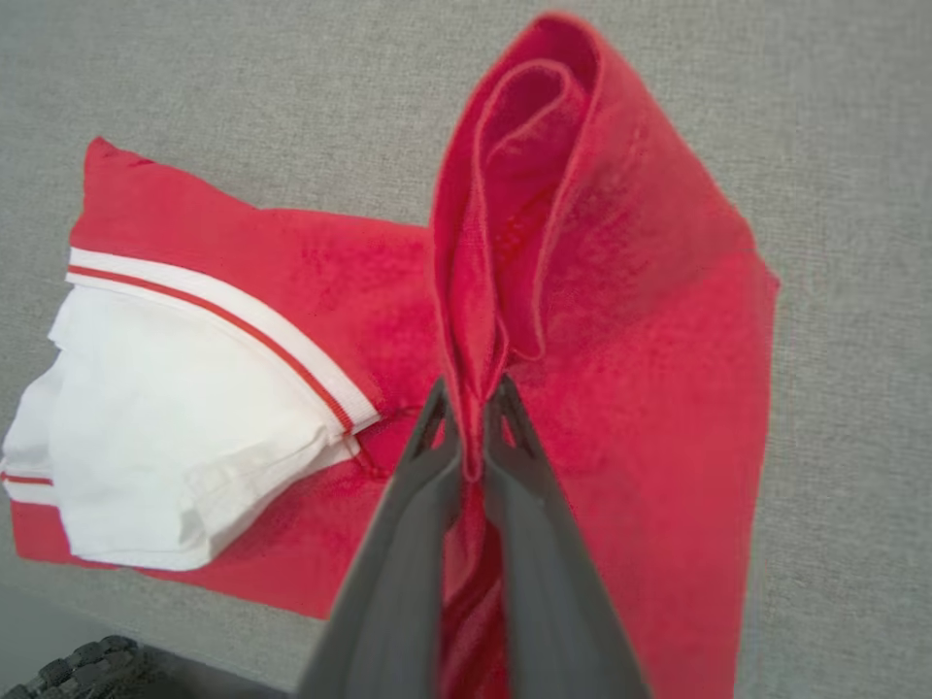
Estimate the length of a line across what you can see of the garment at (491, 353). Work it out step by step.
Real span ≈ 29.1 cm
Edges: (70, 299), (768, 389)
Span in the image = √((768 − 70)² + (389 − 299)²) = 704 px
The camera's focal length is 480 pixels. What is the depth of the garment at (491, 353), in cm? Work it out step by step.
Distance = focal length × real span ÷ span in the image = 480 × 29.1 ÷ 704 = 19.8 cm
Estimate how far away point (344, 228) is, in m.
0.197
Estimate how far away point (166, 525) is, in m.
0.179
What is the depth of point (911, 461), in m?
0.166
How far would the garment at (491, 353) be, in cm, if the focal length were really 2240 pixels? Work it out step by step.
Distance = focal length × real span ÷ span in the image = 2240 × 29.1 ÷ 704 = 92.6 cm
